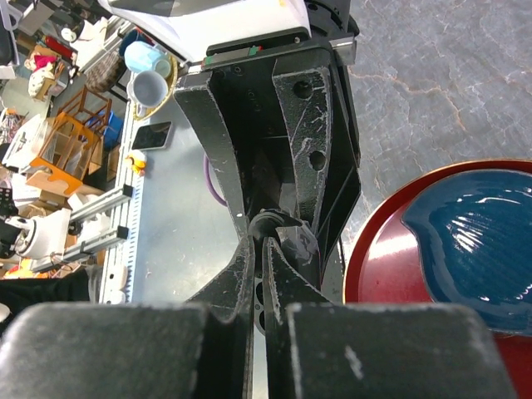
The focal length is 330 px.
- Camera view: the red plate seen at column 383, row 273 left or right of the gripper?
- Right.
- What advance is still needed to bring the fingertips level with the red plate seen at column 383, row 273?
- Approximately 109 mm.
